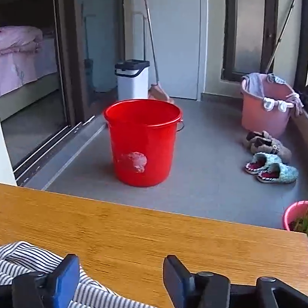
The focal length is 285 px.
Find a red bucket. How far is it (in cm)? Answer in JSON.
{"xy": [142, 142], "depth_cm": 113.8}
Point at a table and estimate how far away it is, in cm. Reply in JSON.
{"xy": [117, 229], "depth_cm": 33.4}
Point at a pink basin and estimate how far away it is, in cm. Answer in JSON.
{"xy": [261, 118], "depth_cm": 161.6}
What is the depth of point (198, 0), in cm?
178.8
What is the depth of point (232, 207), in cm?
117.0
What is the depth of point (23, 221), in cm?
35.1
